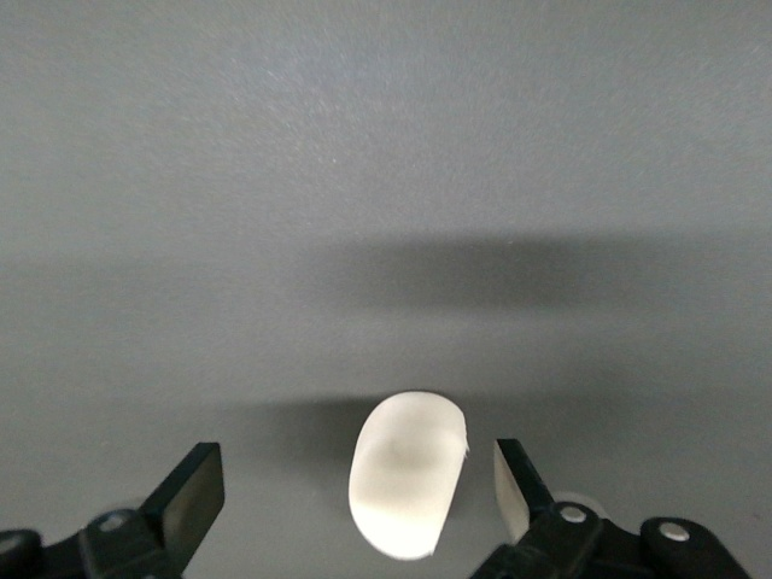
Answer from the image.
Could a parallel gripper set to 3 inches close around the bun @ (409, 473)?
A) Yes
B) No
A
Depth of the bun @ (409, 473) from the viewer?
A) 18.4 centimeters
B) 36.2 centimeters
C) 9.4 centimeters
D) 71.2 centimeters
A
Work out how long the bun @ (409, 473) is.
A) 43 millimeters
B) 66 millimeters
B
